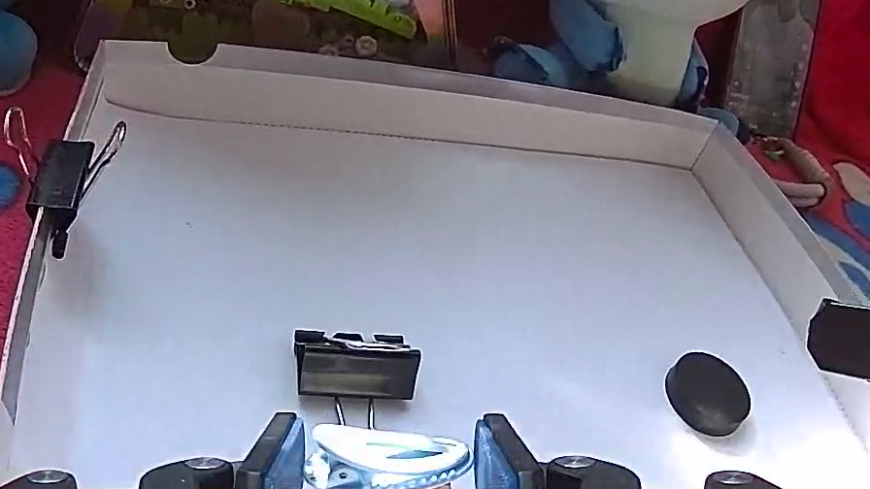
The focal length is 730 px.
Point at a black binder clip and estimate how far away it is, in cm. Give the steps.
Location: (360, 368)
Endpoints: (295, 362), (418, 370)
Apparent span = √((418 - 295)² + (370 - 362)²) = 123 px
Actual span ≈ 3.4 cm
Depth = focal length × actual span / apparent span = 730 × 3.4 / 123 = 20.2 cm
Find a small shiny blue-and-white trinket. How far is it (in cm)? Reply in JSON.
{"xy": [389, 462], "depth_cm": 14.7}
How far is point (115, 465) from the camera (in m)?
0.17
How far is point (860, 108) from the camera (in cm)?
46.1
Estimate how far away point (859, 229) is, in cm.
38.0
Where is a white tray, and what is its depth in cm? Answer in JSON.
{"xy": [710, 149], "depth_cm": 35.0}
